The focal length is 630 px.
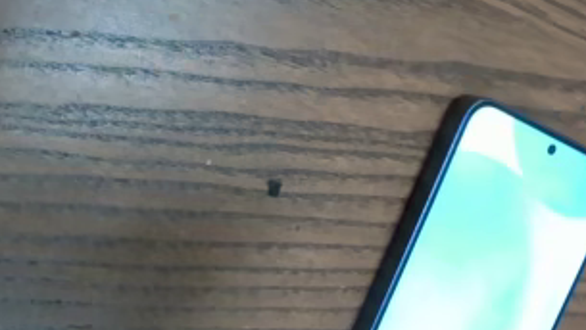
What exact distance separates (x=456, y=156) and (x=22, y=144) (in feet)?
0.40

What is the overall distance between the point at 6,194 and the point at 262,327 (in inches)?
3.23

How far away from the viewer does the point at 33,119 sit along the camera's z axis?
14.0 centimetres

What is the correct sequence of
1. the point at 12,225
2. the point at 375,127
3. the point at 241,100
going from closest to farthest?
1. the point at 12,225
2. the point at 241,100
3. the point at 375,127

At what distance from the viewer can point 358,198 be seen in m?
0.19

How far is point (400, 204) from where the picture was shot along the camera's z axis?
196 mm

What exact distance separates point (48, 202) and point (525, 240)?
0.15m

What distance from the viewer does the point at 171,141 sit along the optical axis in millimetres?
157

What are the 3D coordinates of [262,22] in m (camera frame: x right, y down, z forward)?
(-0.008, -0.037, 0.162)

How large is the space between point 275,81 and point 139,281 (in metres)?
0.06

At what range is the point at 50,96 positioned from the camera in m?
0.14

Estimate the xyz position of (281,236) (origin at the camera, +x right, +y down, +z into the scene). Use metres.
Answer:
(-0.004, 0.021, 0.178)

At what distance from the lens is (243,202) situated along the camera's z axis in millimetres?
170

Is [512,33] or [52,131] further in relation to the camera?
[512,33]

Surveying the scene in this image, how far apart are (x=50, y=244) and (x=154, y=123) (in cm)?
3.9

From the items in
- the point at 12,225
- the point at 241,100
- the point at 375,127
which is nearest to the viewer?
the point at 12,225

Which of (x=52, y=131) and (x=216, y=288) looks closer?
(x=52, y=131)

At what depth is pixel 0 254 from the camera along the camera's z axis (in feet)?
0.47

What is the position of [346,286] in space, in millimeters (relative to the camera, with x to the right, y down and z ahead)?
(16, 37, 193)

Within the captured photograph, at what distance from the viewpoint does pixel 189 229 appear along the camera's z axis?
0.540ft

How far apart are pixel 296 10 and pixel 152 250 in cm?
7.3

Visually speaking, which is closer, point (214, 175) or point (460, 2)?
point (214, 175)

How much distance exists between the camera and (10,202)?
14.1cm
